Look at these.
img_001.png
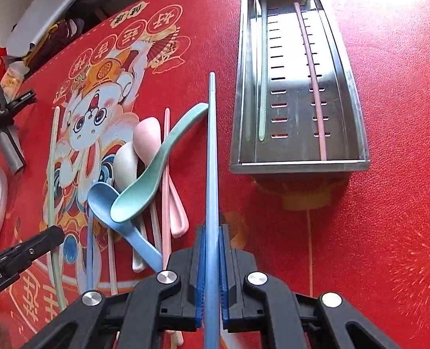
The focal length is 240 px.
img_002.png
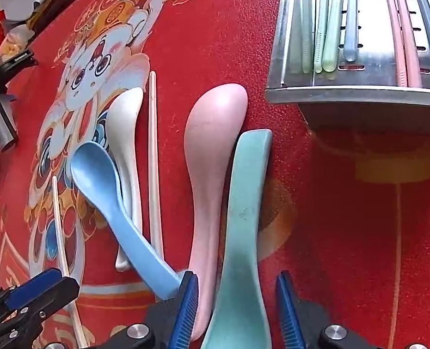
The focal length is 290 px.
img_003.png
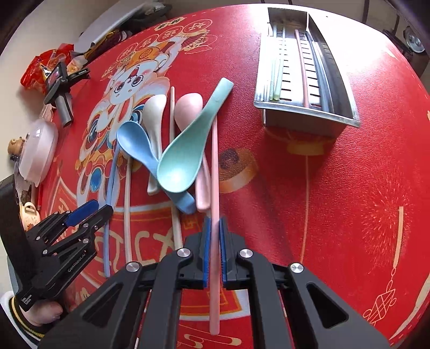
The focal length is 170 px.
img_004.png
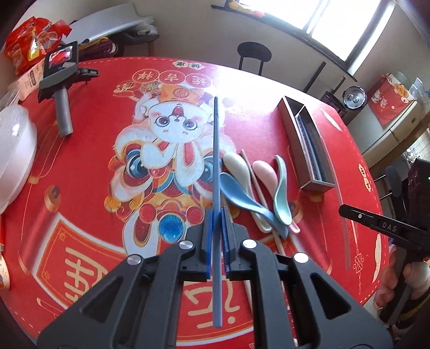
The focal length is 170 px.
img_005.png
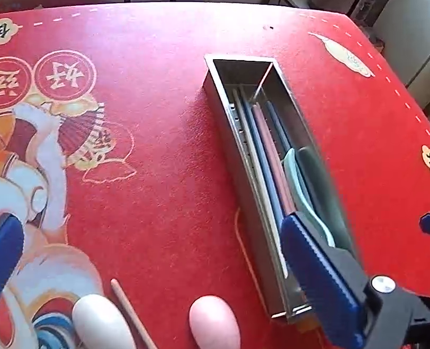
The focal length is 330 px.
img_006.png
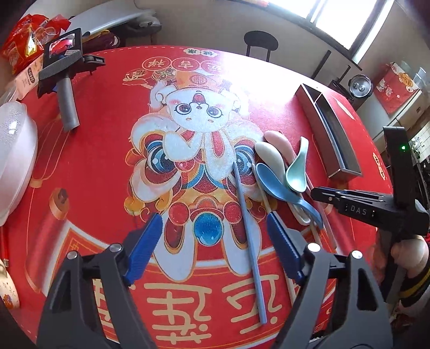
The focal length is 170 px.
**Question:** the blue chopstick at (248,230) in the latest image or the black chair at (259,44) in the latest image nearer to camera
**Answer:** The blue chopstick.

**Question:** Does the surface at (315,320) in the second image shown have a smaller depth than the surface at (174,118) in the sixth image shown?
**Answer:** Yes.

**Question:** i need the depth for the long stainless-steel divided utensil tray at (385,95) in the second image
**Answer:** 8.4 centimeters.

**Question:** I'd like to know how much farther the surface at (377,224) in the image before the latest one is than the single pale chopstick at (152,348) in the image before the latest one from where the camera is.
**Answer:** 14.0 centimeters.

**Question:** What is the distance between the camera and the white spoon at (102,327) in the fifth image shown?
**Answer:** 21.3 centimeters.

